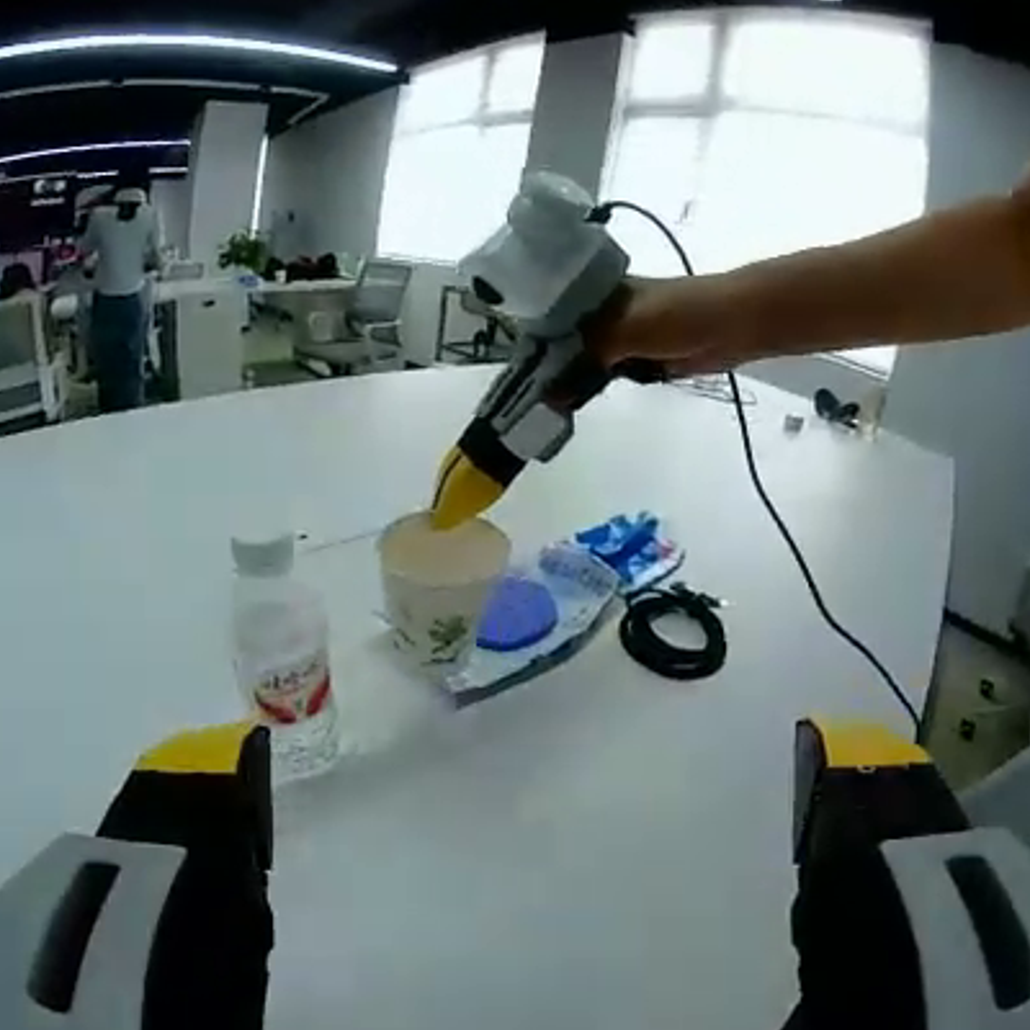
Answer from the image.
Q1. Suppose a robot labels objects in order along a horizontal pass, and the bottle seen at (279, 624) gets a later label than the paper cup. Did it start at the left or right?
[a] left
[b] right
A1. [b] right

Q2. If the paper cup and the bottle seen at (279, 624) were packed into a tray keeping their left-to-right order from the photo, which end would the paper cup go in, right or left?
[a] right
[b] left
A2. [a] right

